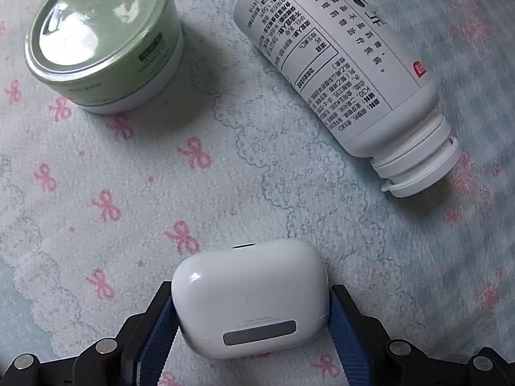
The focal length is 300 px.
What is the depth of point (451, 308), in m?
0.133
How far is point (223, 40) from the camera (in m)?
0.128
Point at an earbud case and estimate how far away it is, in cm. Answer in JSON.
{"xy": [250, 305], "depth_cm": 9.8}
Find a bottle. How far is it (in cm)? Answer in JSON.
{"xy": [342, 67], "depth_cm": 9.0}
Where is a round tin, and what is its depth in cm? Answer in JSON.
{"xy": [104, 36], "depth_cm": 8.8}
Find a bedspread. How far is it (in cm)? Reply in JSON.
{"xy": [12, 218], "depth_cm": 12.2}
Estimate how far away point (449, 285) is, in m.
0.133
